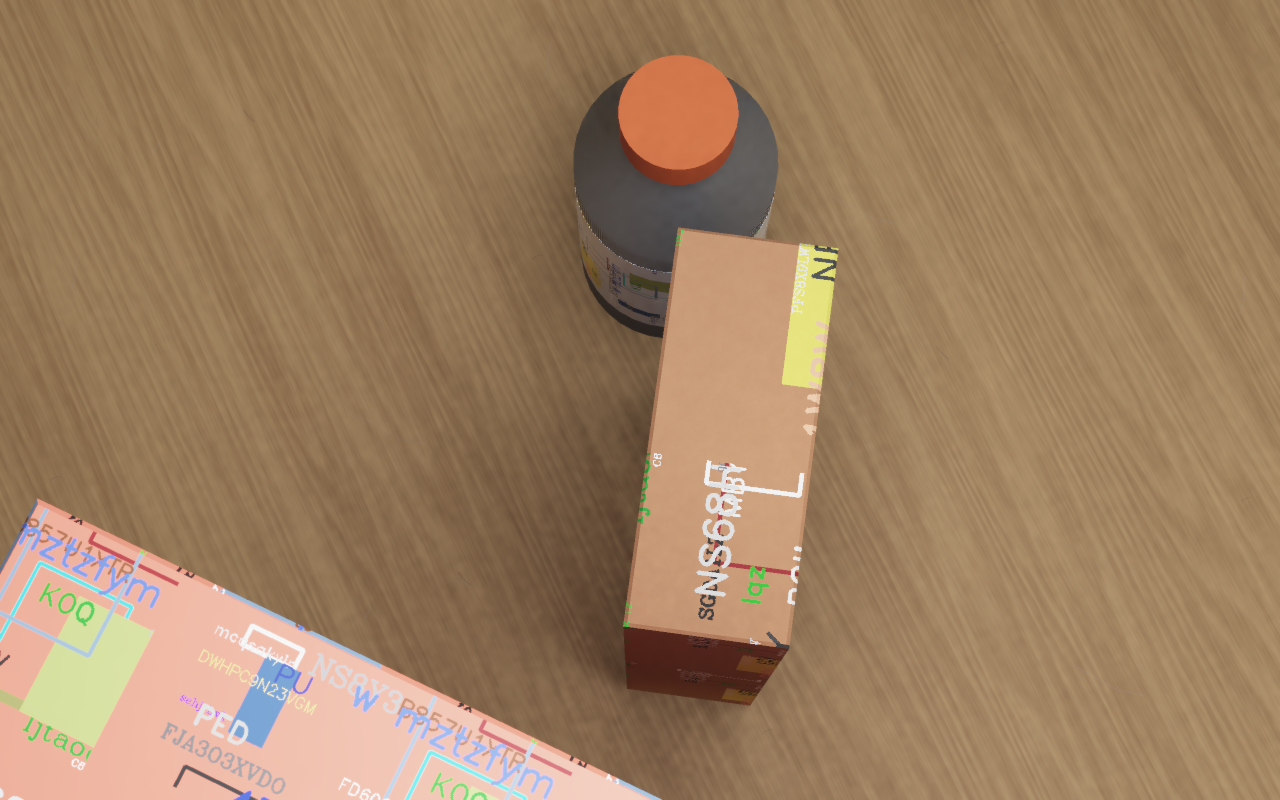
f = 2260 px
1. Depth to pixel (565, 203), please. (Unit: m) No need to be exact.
0.69 metres
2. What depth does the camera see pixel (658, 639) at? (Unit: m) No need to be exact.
0.51 metres
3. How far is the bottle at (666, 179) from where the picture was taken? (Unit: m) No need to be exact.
0.57 metres
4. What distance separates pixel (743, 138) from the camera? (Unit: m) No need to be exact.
0.59 metres
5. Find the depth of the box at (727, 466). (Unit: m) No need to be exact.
0.50 metres
